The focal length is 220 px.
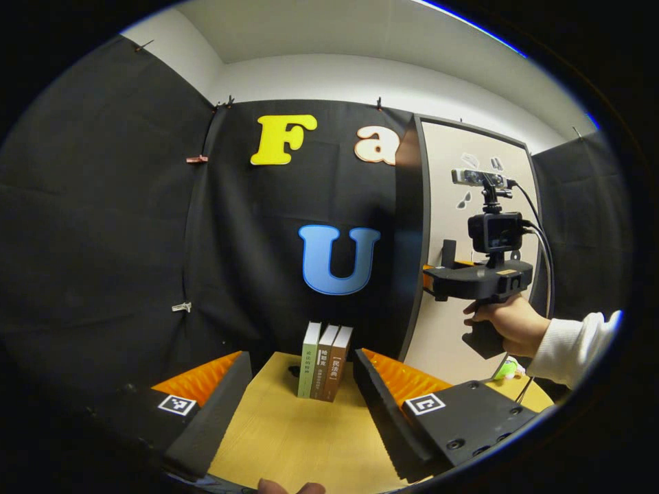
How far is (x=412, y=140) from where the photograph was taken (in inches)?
19.42

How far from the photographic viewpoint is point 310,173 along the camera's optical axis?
86.6 cm

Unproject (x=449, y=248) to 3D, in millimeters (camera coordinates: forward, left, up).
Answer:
(400, -247, -3)

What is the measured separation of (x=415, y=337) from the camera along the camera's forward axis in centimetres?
44.8

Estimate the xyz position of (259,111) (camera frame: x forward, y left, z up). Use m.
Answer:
(0.842, 0.317, 0.761)

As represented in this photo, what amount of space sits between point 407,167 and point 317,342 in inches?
23.93

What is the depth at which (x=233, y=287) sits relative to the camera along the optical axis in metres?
0.819

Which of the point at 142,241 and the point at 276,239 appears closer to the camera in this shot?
the point at 142,241

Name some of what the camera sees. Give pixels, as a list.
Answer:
- white sleeve (576,343)

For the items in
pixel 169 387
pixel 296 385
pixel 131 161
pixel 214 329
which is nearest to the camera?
pixel 169 387

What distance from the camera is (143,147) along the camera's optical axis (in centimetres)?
44.1

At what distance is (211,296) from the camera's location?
78.1 cm

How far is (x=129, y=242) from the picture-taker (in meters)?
0.441

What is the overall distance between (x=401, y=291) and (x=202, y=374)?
0.547 m

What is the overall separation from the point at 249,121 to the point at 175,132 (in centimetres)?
38.2

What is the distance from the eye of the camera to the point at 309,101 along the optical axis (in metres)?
0.864

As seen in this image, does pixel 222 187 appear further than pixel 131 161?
Yes

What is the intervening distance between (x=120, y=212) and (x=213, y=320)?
24.38 inches
